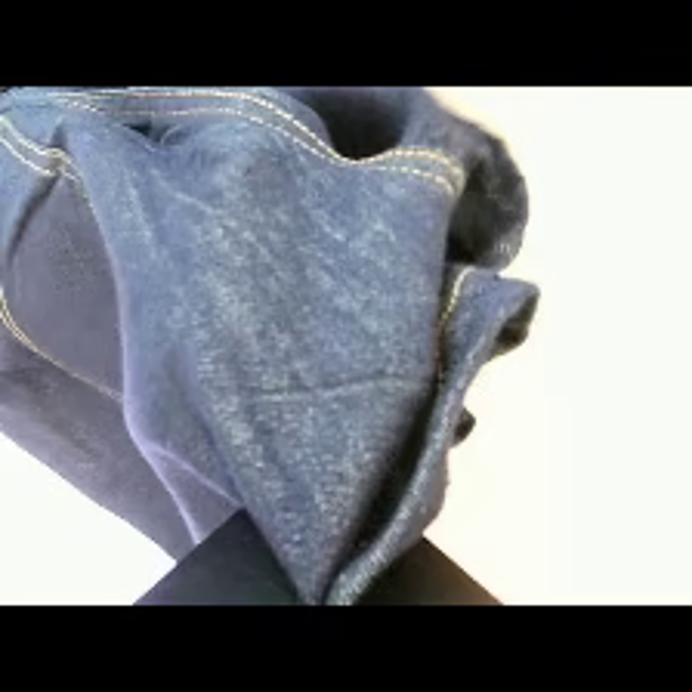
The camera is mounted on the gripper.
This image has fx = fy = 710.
<question>How far apart, point to point, are the surface at (208, 573) and the surface at (452, 585)?</question>
<answer>4.5 centimetres.</answer>
<question>camera to the surface at (208, 573) distance pls</question>
<answer>13.2 centimetres.</answer>
<question>Depth to the surface at (202, 576), please.</question>
<answer>13.1 centimetres.</answer>
<question>Along the viewing direction, how far away is the surface at (430, 557)?</question>
<answer>14.0 centimetres.</answer>
